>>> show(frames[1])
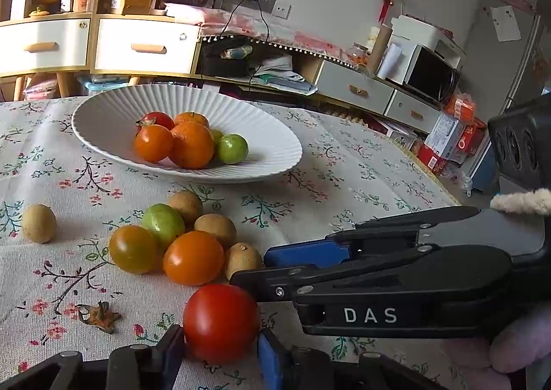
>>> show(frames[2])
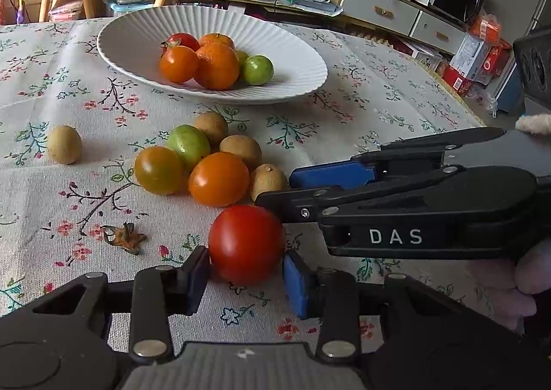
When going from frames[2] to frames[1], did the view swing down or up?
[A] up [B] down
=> A
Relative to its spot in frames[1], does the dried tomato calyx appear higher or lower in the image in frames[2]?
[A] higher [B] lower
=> A
